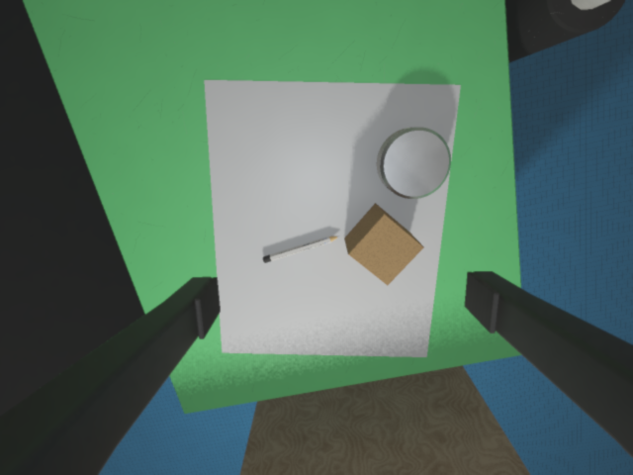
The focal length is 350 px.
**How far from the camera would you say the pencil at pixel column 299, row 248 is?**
~471 mm.

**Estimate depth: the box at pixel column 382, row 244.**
~406 mm.

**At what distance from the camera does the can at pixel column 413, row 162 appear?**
~413 mm.

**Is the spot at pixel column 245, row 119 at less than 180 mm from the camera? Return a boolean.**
False

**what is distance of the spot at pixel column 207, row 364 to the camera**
~535 mm.

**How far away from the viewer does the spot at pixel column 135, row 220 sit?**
~472 mm.

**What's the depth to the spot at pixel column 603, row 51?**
~1236 mm.

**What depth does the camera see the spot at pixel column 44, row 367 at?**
~623 mm.

